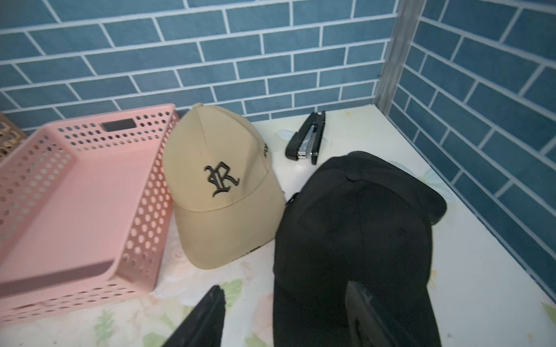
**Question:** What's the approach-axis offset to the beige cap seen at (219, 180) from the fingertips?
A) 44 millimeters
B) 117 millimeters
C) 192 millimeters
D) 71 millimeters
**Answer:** C)

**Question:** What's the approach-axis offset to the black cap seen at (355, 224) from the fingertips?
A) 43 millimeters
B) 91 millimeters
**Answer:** B)

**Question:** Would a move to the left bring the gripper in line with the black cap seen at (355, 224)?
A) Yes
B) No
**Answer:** B)

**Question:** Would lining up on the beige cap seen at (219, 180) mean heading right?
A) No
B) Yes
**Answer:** A)

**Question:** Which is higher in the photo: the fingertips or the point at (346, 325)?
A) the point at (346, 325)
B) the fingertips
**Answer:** B)

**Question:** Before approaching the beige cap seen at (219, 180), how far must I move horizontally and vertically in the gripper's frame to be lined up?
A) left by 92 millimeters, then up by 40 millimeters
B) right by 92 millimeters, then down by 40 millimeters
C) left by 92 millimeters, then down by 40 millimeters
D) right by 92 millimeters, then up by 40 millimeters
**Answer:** C)

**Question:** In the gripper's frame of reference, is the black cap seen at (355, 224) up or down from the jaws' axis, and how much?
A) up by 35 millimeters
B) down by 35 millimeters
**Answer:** B)

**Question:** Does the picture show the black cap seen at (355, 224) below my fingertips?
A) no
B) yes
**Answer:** A)

